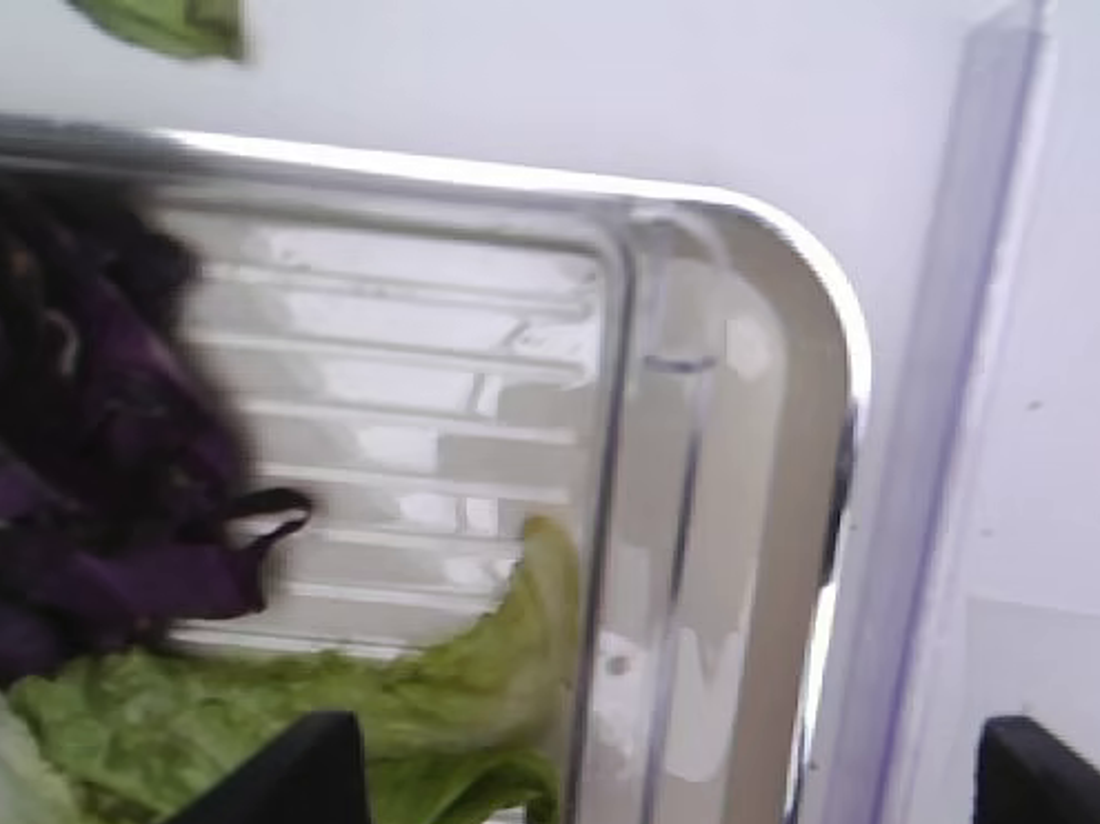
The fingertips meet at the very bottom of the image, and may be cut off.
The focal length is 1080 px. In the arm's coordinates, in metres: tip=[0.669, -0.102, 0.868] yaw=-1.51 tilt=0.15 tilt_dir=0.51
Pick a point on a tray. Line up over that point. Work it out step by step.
Tray: at (456, 349)
Spot straight below the gripper: (699, 558)
Error right in the picture: about -0.045 m
Error up in the picture: about 0.040 m
Picture right, in the arm's axes = (cos(yaw), sin(yaw)) = (cos(-1.51), sin(-1.51)) = (0.061, -0.998)
Picture up, in the arm's axes = (-sin(yaw), cos(yaw)) = (0.998, 0.061)
Move = error right * picture right + error up * picture up = -0.045 * (0.061, -0.998) + 0.040 * (0.998, 0.061) = (0.037, 0.047) m
New position = tip + move = (0.669, -0.102) + (0.037, 0.047) = (0.706, -0.055) m
Distance to move = sqrt(0.037^2 + 0.047^2) = 0.060 m
Lined up before moving (within 0.02 m)? 0.060 >= 0.02, so no
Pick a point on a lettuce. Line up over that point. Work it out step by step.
Lettuce: at (92, 754)
Spot straight below the gripper: (699, 558)
Error right in the picture: about -0.106 m
Error up in the picture: about -0.030 m
Picture right, in the arm's axes = (cos(yaw), sin(yaw)) = (cos(-1.51), sin(-1.51)) = (0.061, -0.998)
Picture up, in the arm's axes = (-sin(yaw), cos(yaw)) = (0.998, 0.061)
Move = error right * picture right + error up * picture up = -0.106 * (0.061, -0.998) + (-0.030) * (0.998, 0.061) = (-0.036, 0.104) m
New position = tip + move = (0.669, -0.102) + (-0.036, 0.104) = (0.633, 0.002) m
Distance to move = sqrt((-0.036)^2 + 0.104^2) = 0.110 m
Lined up before moving (within 0.02 m)? 0.110 >= 0.02, so no
